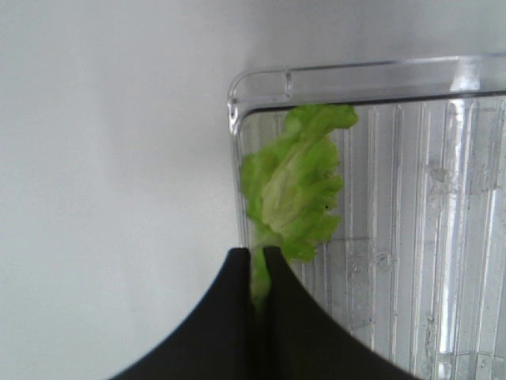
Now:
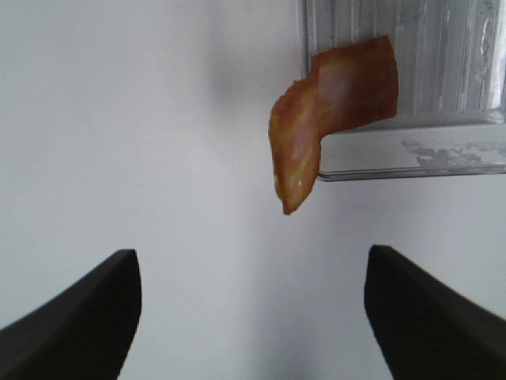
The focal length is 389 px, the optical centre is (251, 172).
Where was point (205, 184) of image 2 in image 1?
out of view
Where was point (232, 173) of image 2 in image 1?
out of view
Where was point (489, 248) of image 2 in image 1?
out of view
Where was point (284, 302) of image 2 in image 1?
out of view
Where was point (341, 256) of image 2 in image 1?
out of view
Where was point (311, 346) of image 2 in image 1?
out of view
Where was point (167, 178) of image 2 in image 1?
out of view
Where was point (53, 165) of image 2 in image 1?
out of view
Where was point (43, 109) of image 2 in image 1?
out of view
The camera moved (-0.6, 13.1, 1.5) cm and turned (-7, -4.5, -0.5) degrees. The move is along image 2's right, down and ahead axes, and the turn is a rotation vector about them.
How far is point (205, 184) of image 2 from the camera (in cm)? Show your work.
Same point in image 1: out of view, so can't triangulate
Depth ≈ 23.7 cm
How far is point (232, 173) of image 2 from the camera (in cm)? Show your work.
Same point in image 1: out of view, so can't triangulate
Depth ≈ 23.3 cm
